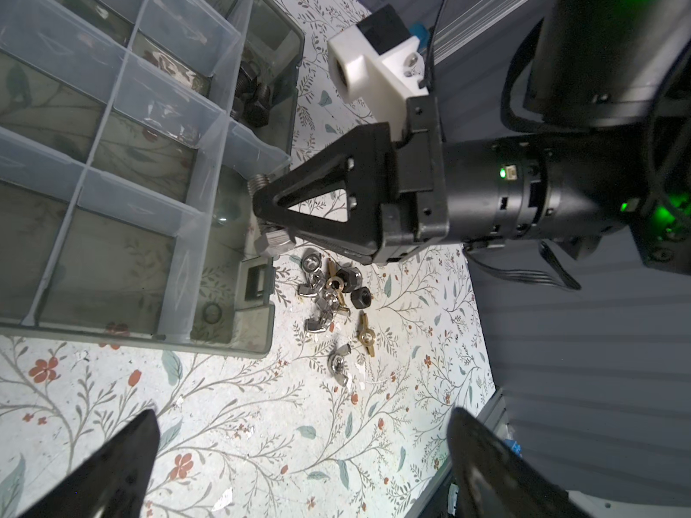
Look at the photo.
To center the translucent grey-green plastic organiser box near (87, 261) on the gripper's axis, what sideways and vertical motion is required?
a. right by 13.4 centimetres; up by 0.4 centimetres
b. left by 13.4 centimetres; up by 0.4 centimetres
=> b
